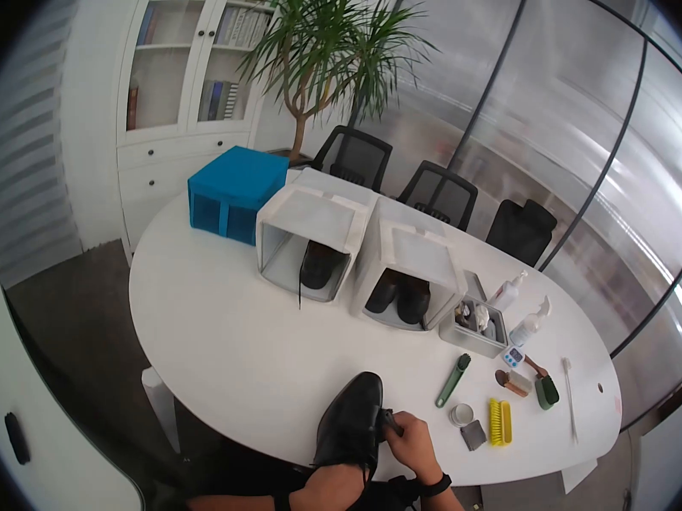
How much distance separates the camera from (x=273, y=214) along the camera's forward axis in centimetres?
52.8

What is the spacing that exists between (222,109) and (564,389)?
6.743 feet

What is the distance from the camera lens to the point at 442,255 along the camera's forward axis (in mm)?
609

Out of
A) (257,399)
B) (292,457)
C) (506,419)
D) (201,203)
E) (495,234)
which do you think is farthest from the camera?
(495,234)

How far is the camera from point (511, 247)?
1.29 m

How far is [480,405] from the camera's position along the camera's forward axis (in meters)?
0.50

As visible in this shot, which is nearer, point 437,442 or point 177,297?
point 437,442

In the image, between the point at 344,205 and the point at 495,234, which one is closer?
the point at 344,205

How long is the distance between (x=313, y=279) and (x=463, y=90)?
2215mm

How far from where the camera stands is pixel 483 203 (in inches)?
70.46

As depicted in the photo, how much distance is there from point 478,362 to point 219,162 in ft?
3.25

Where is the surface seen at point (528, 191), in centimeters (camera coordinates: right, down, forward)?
(155.6, -55.4, 172.0)

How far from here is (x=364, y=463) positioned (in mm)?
292

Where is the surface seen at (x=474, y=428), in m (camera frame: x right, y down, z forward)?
(0.304, 0.399, 0.445)

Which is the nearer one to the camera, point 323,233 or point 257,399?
point 257,399

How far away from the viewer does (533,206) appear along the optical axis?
117.0 centimetres

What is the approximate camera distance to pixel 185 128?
1.03m

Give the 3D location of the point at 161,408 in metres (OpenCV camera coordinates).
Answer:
(-0.419, 0.345, 0.416)

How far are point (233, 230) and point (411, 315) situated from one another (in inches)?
21.24

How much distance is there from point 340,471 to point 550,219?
161.1 centimetres

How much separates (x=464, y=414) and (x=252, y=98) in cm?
162.5

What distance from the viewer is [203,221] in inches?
26.18

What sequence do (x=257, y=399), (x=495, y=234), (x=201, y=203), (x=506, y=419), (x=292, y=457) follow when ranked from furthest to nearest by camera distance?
(x=495, y=234), (x=201, y=203), (x=506, y=419), (x=257, y=399), (x=292, y=457)
